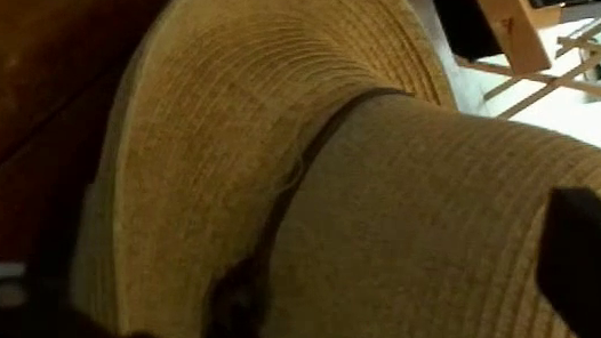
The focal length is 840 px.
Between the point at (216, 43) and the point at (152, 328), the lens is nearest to the point at (152, 328).
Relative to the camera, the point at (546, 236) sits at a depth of 6.7 inches.
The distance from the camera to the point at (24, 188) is 8.8 inches.
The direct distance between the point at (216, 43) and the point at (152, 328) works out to 4.1 inches.
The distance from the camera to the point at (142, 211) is 9.7 inches.
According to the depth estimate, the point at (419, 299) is 9.4 inches from the camera.
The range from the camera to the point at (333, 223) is 10.4 inches.
